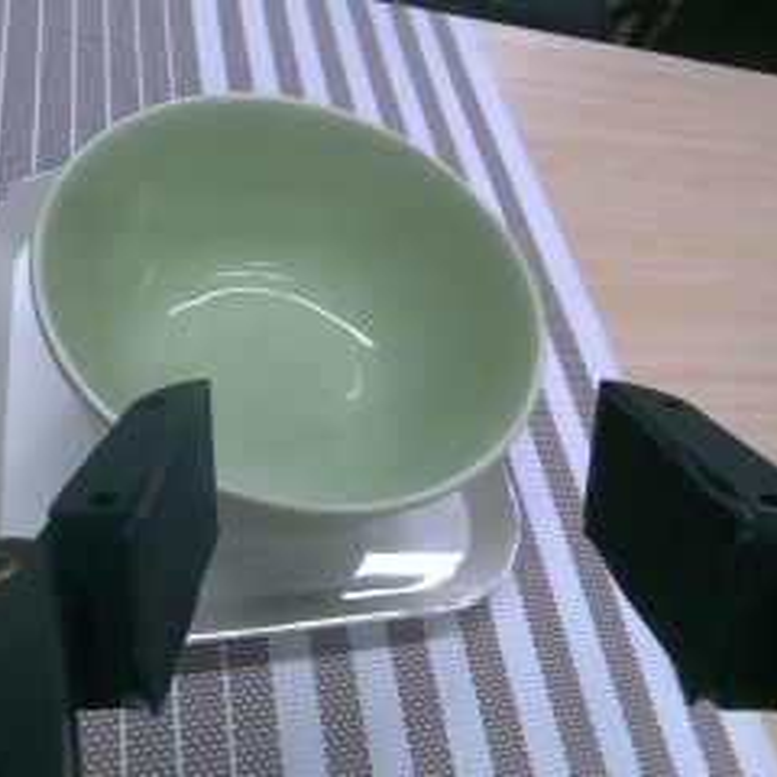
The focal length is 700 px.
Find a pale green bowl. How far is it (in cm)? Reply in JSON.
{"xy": [273, 257], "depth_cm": 21.8}
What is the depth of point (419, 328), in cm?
21.0
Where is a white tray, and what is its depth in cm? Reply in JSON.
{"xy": [416, 564], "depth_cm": 20.6}
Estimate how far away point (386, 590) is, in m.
0.200
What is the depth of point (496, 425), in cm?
16.5
